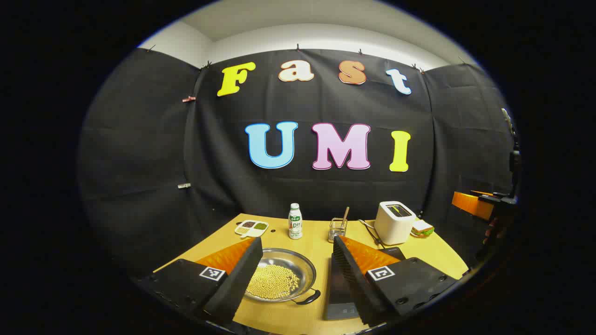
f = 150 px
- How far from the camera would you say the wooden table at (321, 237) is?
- Measured from the camera, the wooden table at (321, 237) is 649mm away.
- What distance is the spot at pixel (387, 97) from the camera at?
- Seen from the camera, the spot at pixel (387, 97) lies at a depth of 767mm.
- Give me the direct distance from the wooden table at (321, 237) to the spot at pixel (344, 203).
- distance from the wooden table at (321, 237) to the spot at pixel (344, 203) is roughly 337mm
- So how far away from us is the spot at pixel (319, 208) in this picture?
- From the lens, the spot at pixel (319, 208) is about 923mm away.
